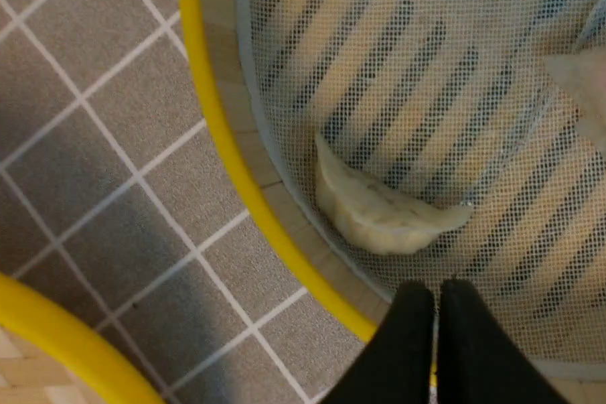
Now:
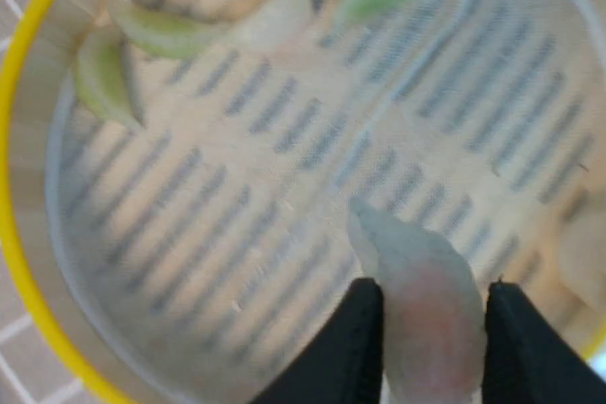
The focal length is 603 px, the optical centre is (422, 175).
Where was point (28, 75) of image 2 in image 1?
out of view
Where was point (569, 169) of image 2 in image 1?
out of view
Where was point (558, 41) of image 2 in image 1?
out of view
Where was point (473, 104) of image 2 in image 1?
out of view
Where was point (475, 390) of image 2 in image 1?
moved
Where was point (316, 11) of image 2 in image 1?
out of view
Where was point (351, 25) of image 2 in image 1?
out of view
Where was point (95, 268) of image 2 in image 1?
[299, 152]
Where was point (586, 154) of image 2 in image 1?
out of view
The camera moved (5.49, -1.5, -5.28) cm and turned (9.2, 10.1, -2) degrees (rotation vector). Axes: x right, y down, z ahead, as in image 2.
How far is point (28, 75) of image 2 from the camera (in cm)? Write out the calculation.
Same point in image 1: out of view, so can't triangulate
Depth by eye ≈ 21.5 cm
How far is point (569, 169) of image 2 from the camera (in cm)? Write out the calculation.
Same point in image 1: out of view, so can't triangulate
Depth by eye ≈ 25.8 cm
